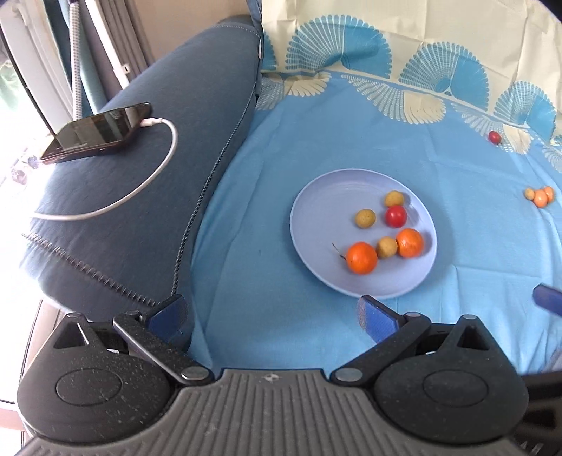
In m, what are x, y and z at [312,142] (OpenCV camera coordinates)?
(0.068, -0.165, 0.441)

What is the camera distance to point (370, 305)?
0.120 m

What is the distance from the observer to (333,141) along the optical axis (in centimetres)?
44.0

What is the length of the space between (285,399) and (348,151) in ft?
1.435

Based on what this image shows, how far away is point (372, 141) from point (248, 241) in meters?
0.295

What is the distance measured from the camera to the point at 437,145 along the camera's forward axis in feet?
1.406

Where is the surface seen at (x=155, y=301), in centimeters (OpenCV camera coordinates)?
(-11.8, 6.6, 23.4)

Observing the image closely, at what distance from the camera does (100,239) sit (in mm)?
196

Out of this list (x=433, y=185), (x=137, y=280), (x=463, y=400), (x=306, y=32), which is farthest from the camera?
(x=306, y=32)

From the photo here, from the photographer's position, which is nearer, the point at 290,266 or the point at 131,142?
the point at 131,142

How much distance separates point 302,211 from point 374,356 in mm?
282

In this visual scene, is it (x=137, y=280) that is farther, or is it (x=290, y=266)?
(x=290, y=266)

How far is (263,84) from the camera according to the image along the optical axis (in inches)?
21.91

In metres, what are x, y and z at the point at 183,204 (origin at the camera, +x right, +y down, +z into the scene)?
(-0.110, -0.037, 0.303)

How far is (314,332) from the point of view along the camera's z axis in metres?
0.278

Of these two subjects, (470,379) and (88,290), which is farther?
(88,290)

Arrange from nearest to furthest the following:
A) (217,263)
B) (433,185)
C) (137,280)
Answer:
(137,280) → (217,263) → (433,185)

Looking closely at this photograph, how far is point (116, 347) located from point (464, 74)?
807mm

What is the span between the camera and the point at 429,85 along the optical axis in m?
0.501

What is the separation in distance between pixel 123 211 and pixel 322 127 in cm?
38.3

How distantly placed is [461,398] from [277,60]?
66.1cm

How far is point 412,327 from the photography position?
8.2 centimetres

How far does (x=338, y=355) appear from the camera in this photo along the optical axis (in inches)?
10.29
